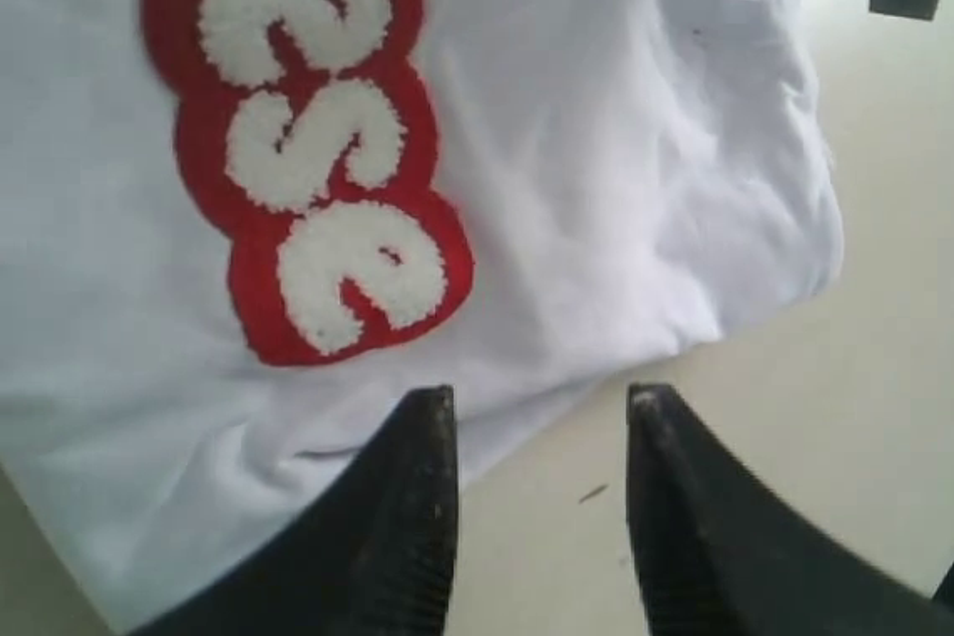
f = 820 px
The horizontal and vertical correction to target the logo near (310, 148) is 59 millimetres to the left and 16 millimetres up.
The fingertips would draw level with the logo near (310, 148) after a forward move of 106 millimetres.
